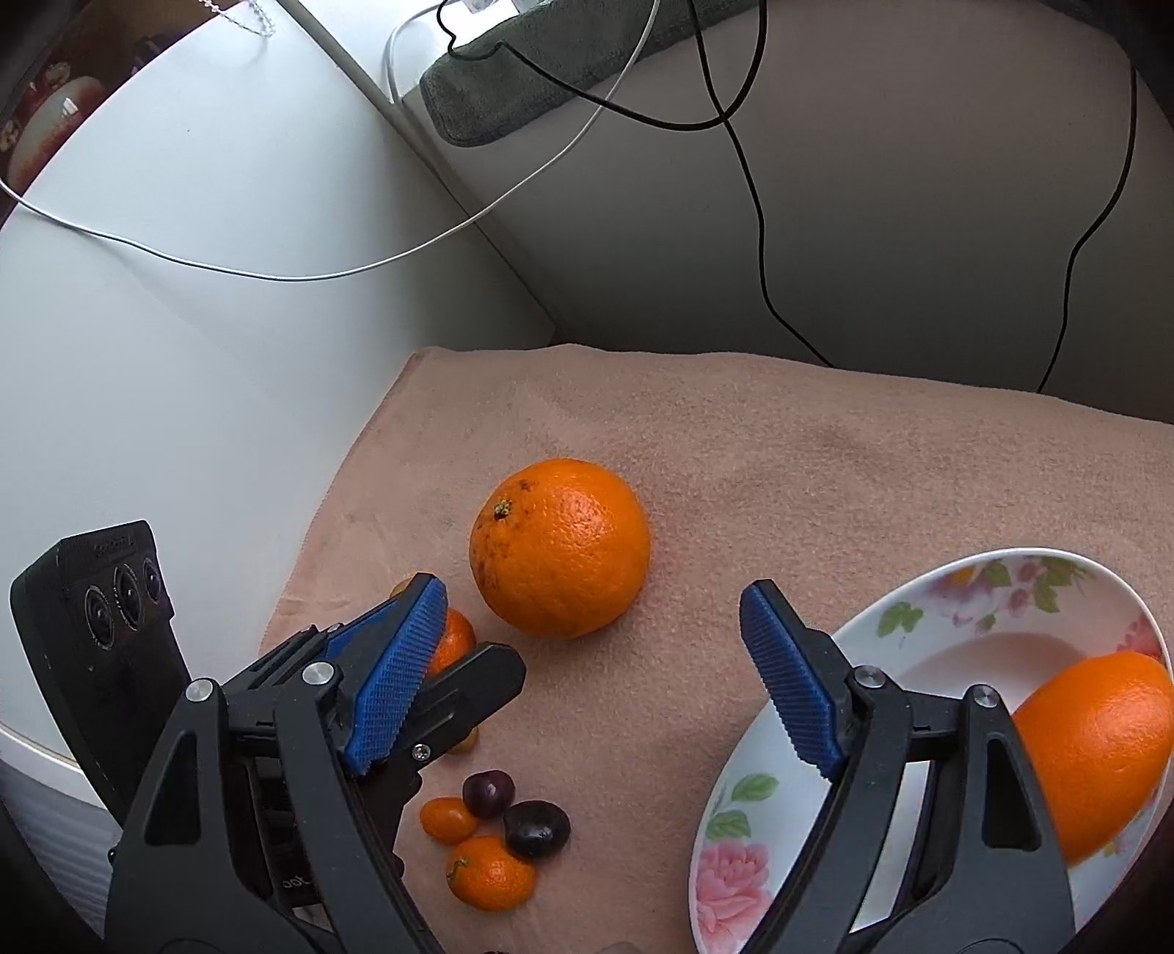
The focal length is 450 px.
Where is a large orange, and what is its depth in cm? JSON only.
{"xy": [560, 544], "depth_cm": 15.1}
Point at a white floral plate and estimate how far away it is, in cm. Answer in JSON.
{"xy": [931, 637], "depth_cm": 10.1}
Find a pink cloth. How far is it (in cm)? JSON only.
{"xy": [837, 485], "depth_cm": 15.9}
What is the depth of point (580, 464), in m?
0.175
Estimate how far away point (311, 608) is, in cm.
28.1
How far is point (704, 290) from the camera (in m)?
0.346
